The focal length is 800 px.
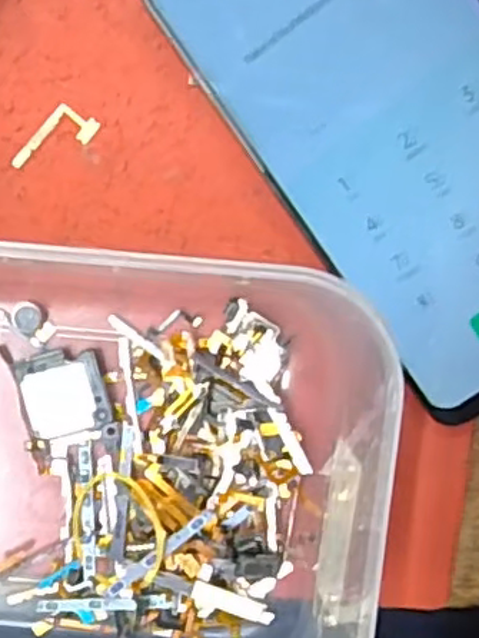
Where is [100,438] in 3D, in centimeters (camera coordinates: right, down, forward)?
(-4.2, 3.6, 23.7)

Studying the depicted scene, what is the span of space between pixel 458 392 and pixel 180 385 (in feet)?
0.266

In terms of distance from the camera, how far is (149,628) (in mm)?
244

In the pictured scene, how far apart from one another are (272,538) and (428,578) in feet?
0.180

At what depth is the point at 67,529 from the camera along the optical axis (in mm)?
240

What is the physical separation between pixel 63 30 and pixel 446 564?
0.653 feet

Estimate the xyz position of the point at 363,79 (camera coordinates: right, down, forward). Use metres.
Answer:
(0.032, -0.063, 0.221)

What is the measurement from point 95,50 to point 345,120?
0.074 m

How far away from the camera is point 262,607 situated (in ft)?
0.794

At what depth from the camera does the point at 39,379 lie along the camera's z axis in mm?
235

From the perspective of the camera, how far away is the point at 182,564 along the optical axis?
0.783 feet

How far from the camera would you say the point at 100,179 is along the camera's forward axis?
237mm

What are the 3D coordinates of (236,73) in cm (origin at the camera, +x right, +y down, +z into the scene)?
(-0.1, -6.4, 21.8)

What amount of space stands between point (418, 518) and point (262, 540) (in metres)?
0.052

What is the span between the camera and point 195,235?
24.0cm

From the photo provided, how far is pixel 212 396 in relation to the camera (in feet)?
0.783

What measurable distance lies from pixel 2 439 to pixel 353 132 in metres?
0.135

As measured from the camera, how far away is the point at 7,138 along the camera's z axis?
0.233m
